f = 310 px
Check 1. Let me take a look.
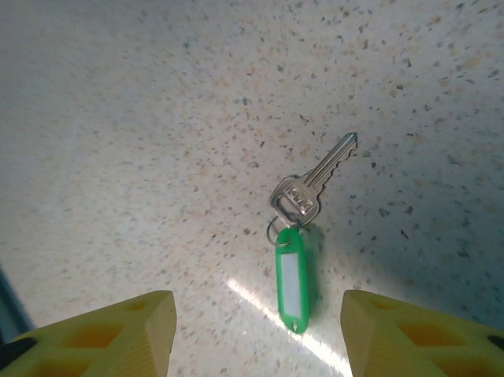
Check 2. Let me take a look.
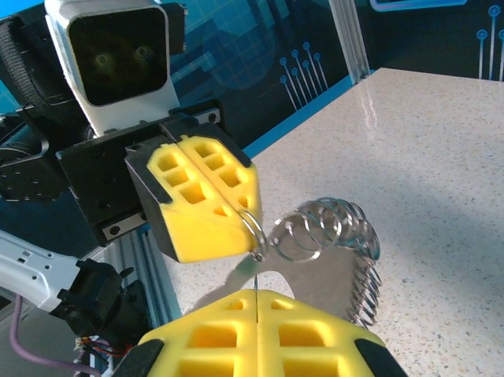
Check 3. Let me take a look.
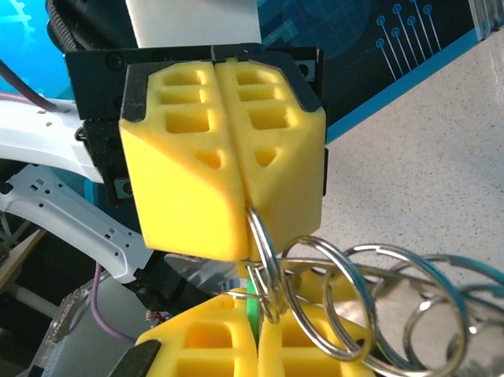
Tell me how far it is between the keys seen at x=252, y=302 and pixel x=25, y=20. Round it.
Just about 0.72 meters.

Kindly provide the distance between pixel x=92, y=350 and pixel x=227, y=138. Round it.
Around 0.75 meters.

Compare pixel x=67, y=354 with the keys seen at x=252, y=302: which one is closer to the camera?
The keys seen at x=252, y=302, I think.

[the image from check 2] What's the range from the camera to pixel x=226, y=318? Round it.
The camera is 0.07 meters from pixel x=226, y=318.

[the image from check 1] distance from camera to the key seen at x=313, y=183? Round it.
It's roughly 0.15 meters from the lens.

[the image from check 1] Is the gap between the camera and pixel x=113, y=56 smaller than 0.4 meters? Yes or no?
Yes

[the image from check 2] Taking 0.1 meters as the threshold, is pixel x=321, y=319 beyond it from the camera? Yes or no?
No

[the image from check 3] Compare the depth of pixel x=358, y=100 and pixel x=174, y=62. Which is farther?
Probably pixel x=358, y=100.

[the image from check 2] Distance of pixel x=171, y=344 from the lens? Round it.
Looks like 0.06 meters.

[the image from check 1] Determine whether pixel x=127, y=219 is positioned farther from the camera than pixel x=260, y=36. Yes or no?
Yes

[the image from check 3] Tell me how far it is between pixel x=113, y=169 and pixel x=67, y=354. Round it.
About 0.76 meters apart.

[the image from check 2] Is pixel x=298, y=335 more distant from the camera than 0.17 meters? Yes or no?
No

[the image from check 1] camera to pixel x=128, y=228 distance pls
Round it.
About 0.22 meters.

